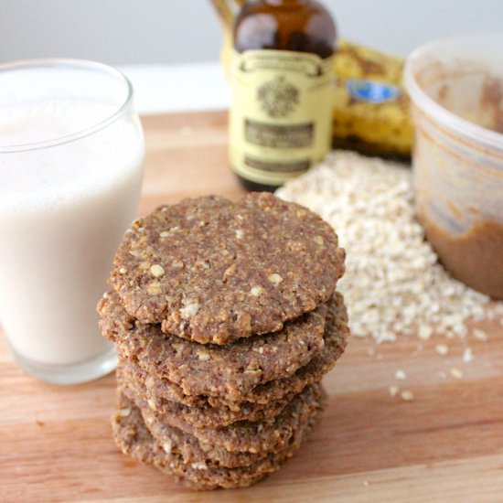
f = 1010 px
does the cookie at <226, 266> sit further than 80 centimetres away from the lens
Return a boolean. false
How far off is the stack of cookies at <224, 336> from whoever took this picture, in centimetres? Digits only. 29.5
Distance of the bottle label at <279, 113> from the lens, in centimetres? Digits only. 46.5
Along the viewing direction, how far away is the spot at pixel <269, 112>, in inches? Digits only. 18.3
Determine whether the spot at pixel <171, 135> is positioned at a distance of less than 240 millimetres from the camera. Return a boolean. false
